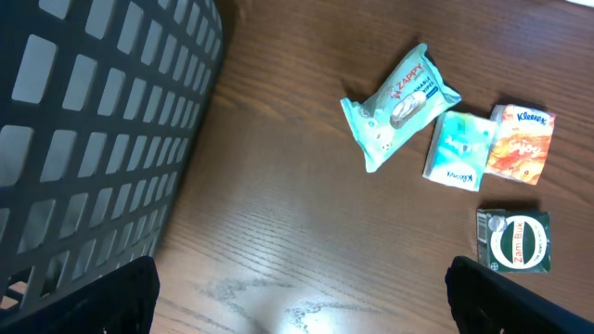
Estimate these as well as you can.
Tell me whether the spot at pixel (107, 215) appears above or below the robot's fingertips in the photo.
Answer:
In the photo, the spot at pixel (107, 215) is above the robot's fingertips.
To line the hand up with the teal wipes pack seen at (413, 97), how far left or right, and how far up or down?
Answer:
The offset is 11cm right and 0cm up.
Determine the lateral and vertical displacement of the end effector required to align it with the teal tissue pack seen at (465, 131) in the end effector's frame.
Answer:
Move the gripper 17cm right and 3cm down.
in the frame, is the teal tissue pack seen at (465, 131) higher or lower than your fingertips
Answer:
In the frame, the teal tissue pack seen at (465, 131) appears higher than the fingertips.
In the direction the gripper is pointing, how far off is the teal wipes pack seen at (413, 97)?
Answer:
About 23cm along the axis.
